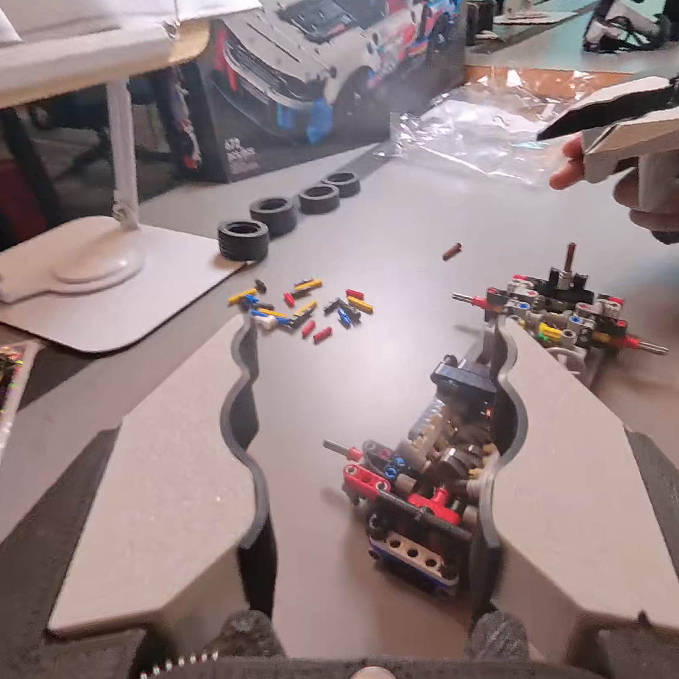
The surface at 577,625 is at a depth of 5.8 centimetres.
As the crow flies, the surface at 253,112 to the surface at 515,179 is 30.2 centimetres.
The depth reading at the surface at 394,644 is 18.0 centimetres.
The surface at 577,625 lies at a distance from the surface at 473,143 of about 61.7 centimetres.
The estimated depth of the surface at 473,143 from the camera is 59.5 centimetres.
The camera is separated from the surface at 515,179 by 53.0 centimetres.
